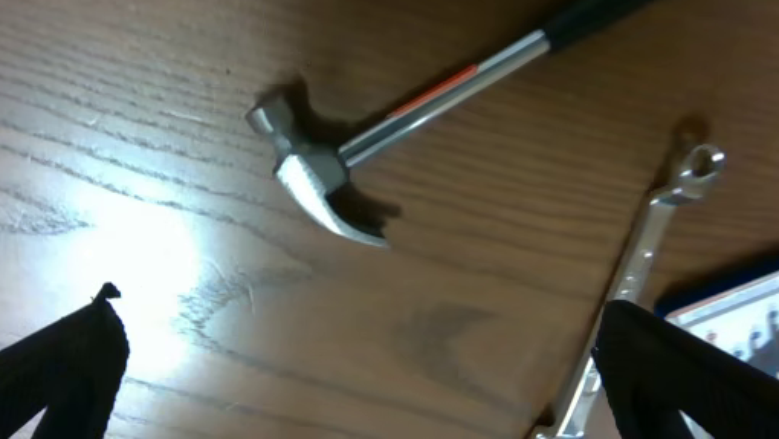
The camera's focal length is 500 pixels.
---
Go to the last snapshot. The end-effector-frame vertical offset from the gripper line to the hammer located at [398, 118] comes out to 12 mm up.
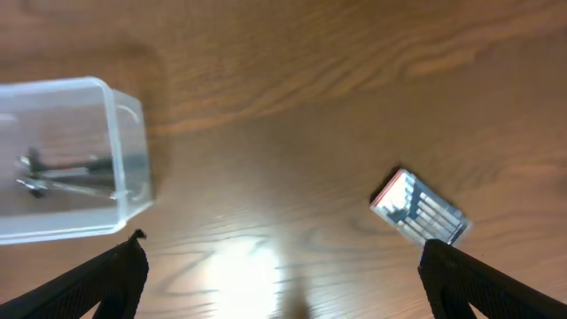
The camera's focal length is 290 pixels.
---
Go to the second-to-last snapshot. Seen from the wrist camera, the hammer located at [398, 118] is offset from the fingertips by 14 mm to the right.
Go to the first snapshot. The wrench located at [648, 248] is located 166 mm from the end effector's fingertips.
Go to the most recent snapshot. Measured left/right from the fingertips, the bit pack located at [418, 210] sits 199 mm to the right.
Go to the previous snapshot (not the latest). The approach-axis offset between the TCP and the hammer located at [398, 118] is 95 mm.
